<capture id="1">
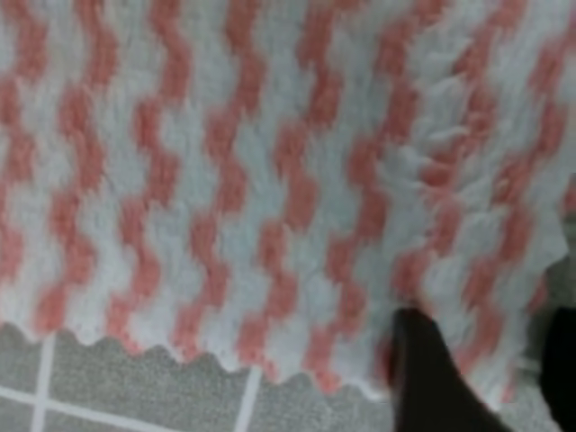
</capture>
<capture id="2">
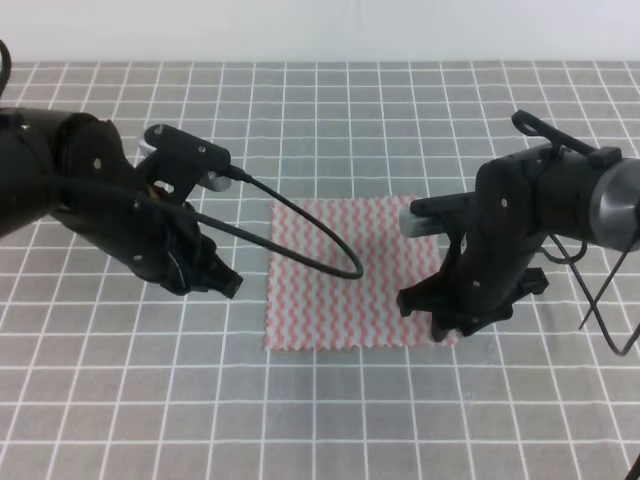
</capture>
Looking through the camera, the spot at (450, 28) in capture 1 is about five inches away.
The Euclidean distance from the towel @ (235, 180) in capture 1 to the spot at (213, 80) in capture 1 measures one inch.
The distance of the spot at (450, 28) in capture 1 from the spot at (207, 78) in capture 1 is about two inches.
